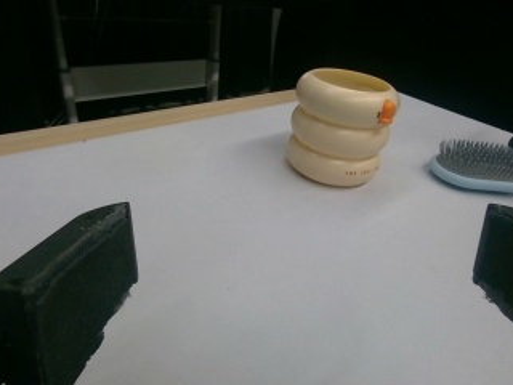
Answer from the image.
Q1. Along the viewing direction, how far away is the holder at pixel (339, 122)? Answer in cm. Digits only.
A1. 32

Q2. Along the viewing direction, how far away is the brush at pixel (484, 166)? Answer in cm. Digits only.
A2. 41

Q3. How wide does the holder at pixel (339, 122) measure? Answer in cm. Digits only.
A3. 10

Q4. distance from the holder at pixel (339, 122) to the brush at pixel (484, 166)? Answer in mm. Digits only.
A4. 212

